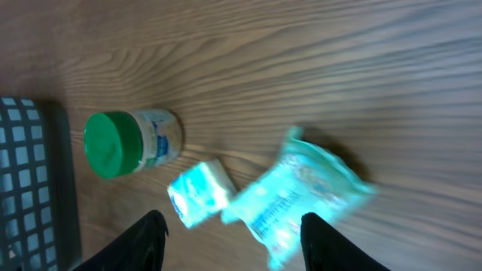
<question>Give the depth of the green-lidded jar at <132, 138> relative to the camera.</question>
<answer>23.3 centimetres</answer>
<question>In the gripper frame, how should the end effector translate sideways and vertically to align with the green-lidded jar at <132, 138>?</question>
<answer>left by 10.2 centimetres and down by 2.9 centimetres</answer>
